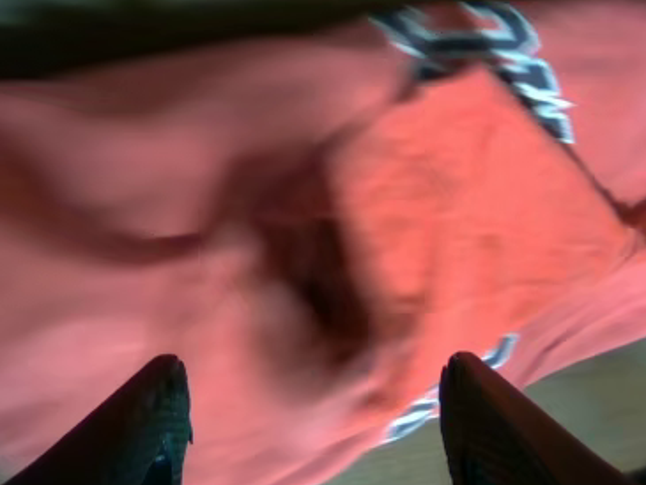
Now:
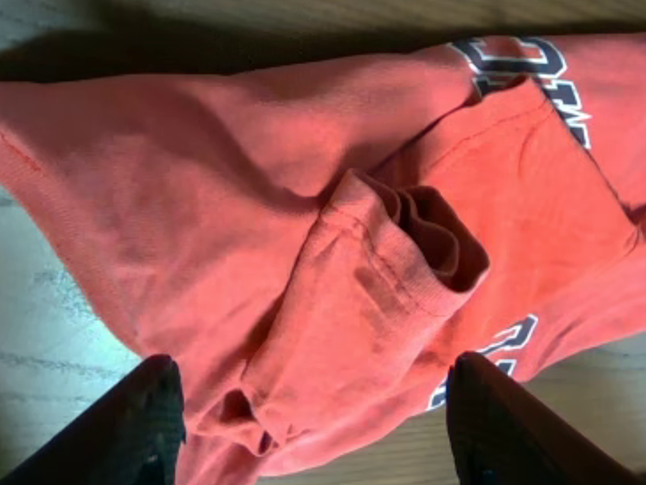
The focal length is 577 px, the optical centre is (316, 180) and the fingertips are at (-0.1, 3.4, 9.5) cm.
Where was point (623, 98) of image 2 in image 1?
[616, 76]
